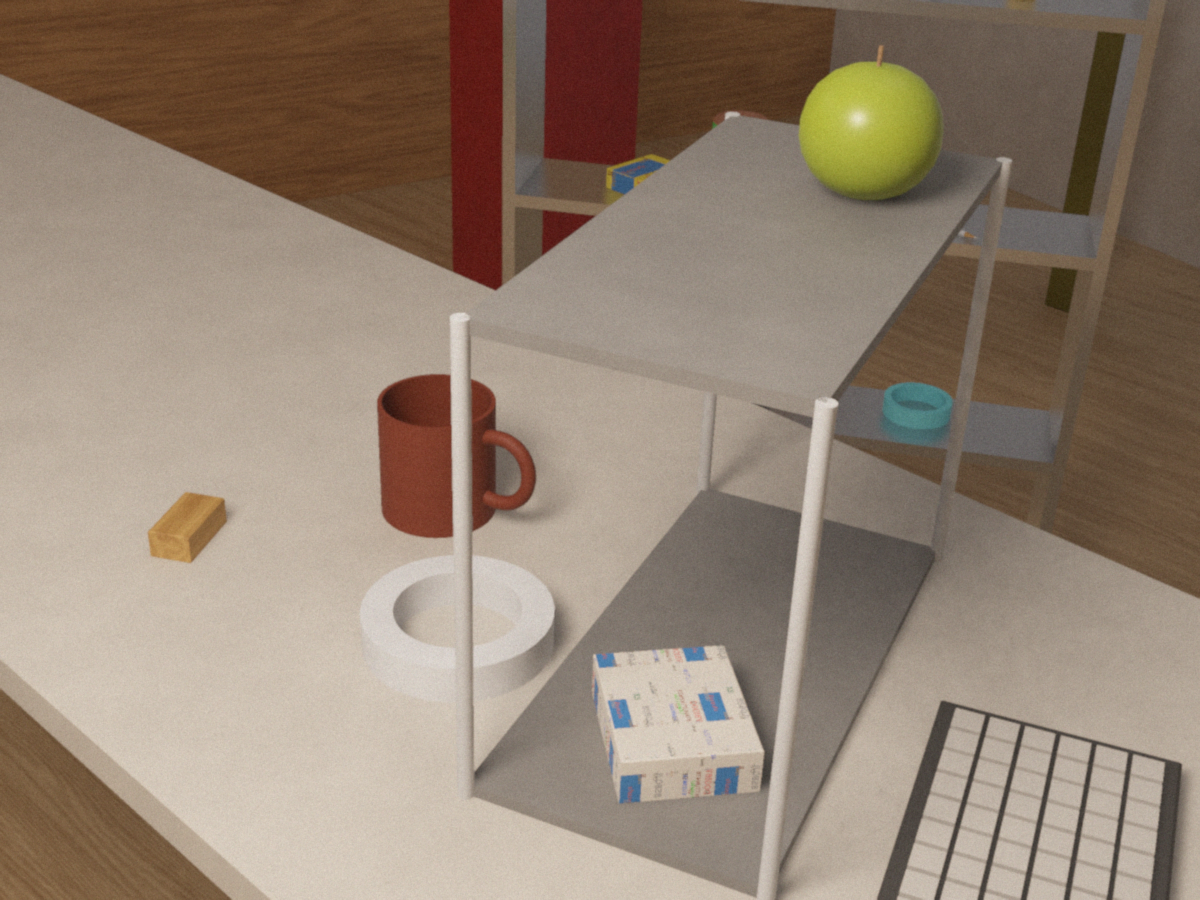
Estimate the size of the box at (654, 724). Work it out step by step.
Actual span ~ 7.9 cm
Opposite edges: (601, 729), (750, 716)
Span in pixels = sqrt((750 - 601)**2 + (729 - 716)**2) = 150 px
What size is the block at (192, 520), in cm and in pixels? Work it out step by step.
Actual span ~ 5.4 cm
Opposite edges: (161, 557), (214, 496)
Span in pixels = sqrt((214 - 161)**2 + (557 - 496)**2) = 81 px
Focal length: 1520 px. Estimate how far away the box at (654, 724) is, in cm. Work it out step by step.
Depth = focal length * actual span / span in pixels = 1520 * 7.9 / 150 = 80.1 cm
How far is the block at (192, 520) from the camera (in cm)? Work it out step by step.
Depth = focal length * actual span / span in pixels = 1520 * 5.4 / 81 = 101.3 cm
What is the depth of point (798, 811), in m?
0.78
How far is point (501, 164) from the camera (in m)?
2.89
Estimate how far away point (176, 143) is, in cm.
340.8
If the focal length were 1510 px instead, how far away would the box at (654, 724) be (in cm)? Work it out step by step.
Depth = focal length * actual span / span in pixels = 1510 * 7.9 / 150 = 79.5 cm
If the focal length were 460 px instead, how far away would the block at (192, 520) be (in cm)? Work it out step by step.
Depth = focal length * actual span / span in pixels = 460 * 5.4 / 81 = 30.7 cm
